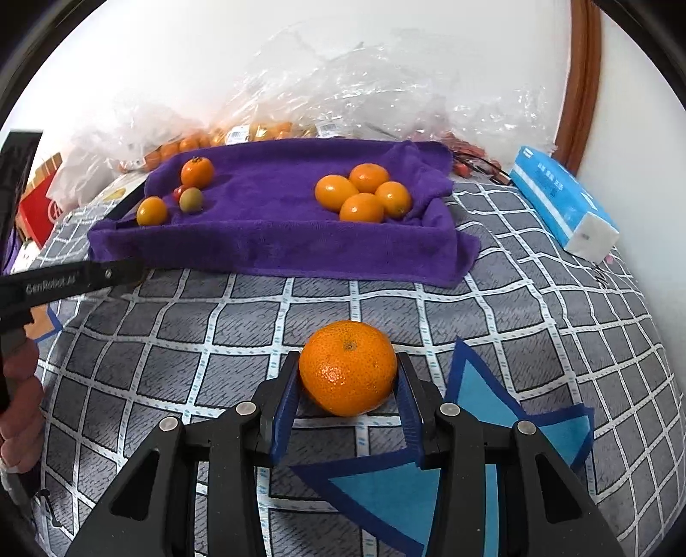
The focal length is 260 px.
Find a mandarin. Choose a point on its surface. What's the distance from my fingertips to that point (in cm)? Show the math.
Where the fingertips would meet: at (350, 365), depth: about 12.9 cm
Mandarin: at (347, 368), depth: about 9.6 cm
Ahead = object depth - fingertip depth = 9.6 - 12.9 = -3.3 cm
Right of the fingertips: about -0.2 cm
Down from the fingertips: about -0.8 cm
Total distance = sqrt(ahead^2 + right^2 + down^2) = sqrt((-3.3)^2 + (-0.2)^2 + (-0.8)^2) = 3.4 cm
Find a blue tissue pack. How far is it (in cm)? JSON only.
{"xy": [561, 197], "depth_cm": 19.6}
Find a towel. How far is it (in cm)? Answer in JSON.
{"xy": [275, 240], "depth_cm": 15.8}
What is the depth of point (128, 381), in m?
0.108
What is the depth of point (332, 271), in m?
0.169
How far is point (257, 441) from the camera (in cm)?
6.6
